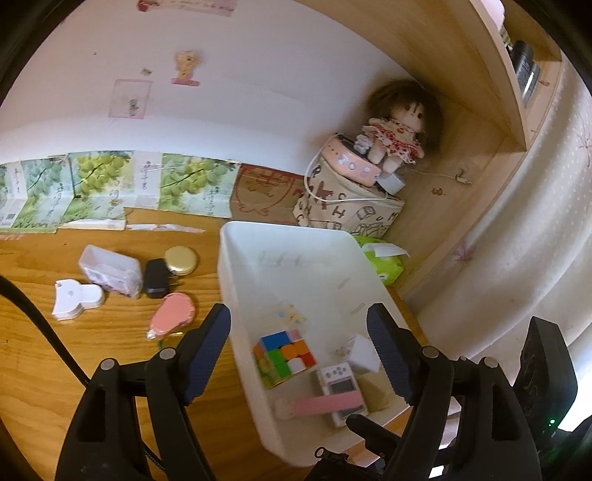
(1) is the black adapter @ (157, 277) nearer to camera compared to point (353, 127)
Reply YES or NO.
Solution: YES
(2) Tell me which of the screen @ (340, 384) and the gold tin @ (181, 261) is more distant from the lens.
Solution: the gold tin
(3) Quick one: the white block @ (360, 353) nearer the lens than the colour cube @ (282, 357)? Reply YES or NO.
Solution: NO
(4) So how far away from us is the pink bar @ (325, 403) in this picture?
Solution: around 22 centimeters
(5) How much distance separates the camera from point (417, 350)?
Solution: around 7 centimeters
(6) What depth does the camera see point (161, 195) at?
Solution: around 39 centimeters
